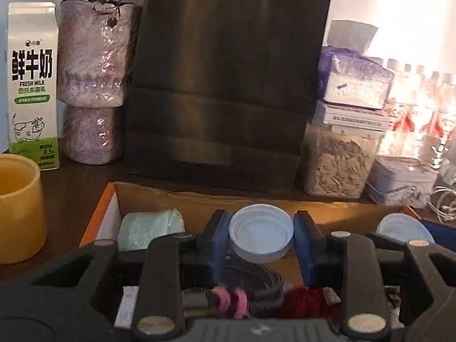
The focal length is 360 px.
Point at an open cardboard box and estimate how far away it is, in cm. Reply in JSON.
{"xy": [101, 215], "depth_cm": 27.6}
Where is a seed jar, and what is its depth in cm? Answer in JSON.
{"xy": [337, 166], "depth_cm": 52.9}
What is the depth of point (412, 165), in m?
0.57
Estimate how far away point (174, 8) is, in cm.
45.5
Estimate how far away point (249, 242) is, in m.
0.13
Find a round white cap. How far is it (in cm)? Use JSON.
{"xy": [261, 232], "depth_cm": 13.7}
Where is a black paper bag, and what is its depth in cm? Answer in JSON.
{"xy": [226, 70], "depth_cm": 48.4}
